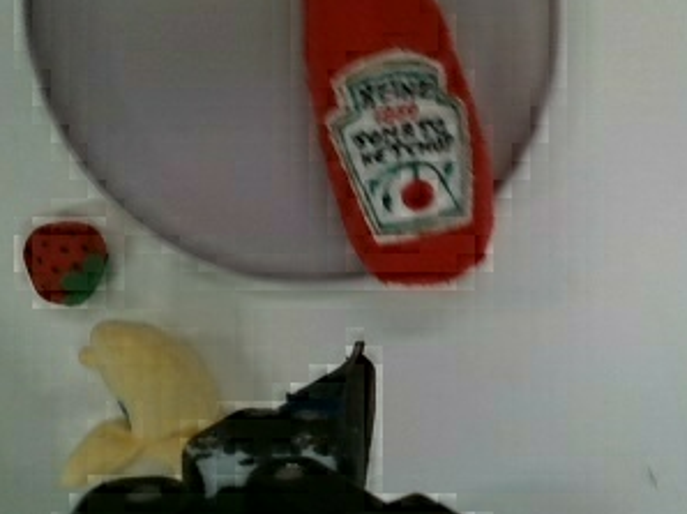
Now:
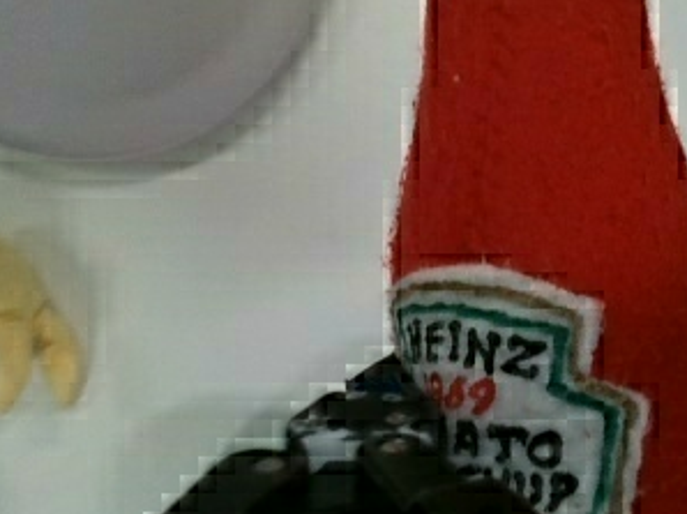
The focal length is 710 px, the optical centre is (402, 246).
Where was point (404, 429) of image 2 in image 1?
on the gripper
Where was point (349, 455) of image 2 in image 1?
on the gripper
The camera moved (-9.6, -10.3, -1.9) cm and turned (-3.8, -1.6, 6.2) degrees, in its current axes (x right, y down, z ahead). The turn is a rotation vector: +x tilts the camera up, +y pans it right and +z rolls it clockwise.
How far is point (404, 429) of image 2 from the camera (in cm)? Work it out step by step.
In image 1: it moves with the camera, so can't triangulate
Depth by eye ≈ 11.6 cm
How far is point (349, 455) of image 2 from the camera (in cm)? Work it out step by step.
In image 1: it moves with the camera, so can't triangulate
Depth by eye ≈ 10.9 cm
